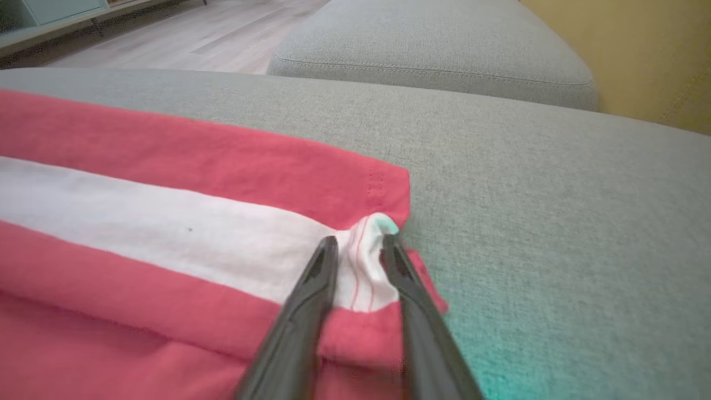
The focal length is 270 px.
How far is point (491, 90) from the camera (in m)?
0.41
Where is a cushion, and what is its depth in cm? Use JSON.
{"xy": [470, 46], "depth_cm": 42.1}
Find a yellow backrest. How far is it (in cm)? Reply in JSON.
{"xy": [640, 39], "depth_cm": 36.9}
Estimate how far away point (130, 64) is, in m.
1.37
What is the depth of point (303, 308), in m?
0.07
